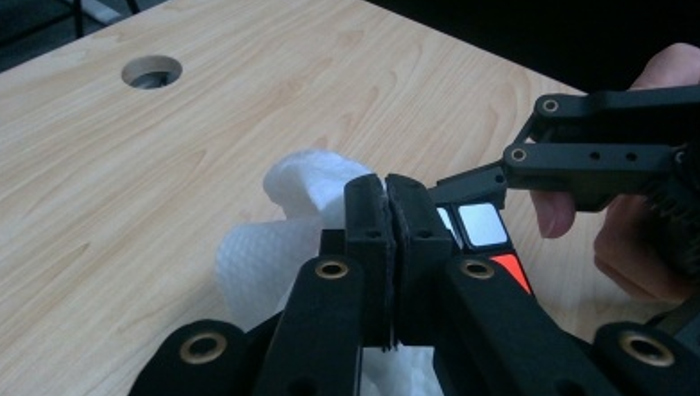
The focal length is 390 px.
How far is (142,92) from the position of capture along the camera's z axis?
1.043ft

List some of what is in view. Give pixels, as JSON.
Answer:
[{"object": "wet wipe", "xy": [271, 241]}]

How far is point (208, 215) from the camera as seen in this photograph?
0.833 ft

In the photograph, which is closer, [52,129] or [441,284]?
[441,284]

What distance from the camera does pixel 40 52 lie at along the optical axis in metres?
1.197

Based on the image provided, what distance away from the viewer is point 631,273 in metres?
0.166

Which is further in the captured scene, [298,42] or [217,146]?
[298,42]

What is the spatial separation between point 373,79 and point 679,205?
11.06 inches

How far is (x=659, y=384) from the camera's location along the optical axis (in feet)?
0.168

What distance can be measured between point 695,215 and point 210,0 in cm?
45.0

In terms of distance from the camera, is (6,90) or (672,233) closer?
(672,233)

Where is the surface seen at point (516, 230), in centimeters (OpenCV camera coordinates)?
(11.7, 2.3, 27.5)

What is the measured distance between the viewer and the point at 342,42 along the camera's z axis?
396mm

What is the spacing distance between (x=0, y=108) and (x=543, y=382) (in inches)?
15.27

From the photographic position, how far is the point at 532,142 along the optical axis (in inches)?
5.84

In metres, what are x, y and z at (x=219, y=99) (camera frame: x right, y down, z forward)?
(-0.109, -0.082, 0.323)

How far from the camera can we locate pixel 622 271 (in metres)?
0.169

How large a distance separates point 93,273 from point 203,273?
0.061m
